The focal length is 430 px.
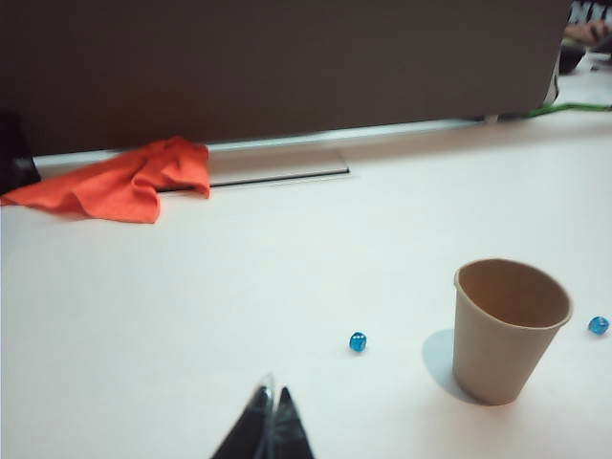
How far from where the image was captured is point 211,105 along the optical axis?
0.687 meters

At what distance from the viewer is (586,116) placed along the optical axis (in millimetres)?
871

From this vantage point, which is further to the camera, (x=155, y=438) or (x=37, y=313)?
(x=37, y=313)

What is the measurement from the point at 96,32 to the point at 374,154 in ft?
1.457

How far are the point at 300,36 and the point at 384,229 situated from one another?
33.3 centimetres

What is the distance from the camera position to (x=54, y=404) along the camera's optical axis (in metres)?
0.339

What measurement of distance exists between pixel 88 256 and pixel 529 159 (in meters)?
0.654

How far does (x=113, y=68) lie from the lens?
0.626 metres

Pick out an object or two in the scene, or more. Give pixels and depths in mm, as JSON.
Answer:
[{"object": "paper cup", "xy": [507, 330], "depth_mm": 278}]

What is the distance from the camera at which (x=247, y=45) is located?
2.123 feet

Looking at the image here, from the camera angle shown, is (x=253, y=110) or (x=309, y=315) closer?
(x=309, y=315)

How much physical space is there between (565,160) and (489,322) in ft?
1.747

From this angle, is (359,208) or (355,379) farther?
(359,208)

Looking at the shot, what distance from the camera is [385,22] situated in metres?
0.673

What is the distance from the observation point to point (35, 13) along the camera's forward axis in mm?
568

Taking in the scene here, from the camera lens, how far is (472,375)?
32.5cm

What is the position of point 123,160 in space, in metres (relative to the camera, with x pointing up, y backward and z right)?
(0.106, -0.656, -0.286)

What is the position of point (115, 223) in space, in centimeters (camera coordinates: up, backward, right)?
(1.0, -55.9, -25.5)
